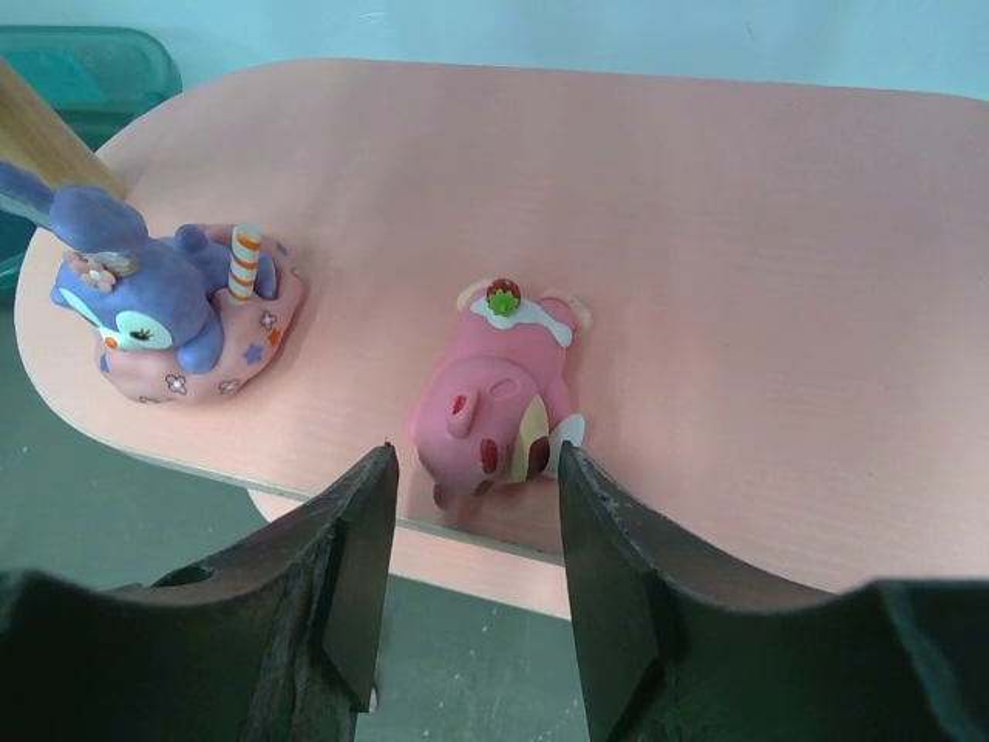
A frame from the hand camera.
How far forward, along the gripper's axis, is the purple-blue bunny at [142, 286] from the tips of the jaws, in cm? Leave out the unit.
2.9
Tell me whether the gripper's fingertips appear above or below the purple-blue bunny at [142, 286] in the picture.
below
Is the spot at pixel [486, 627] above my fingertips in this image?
no
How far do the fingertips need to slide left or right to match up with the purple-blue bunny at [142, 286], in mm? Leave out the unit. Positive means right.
-81
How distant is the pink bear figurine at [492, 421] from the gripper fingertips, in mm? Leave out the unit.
16
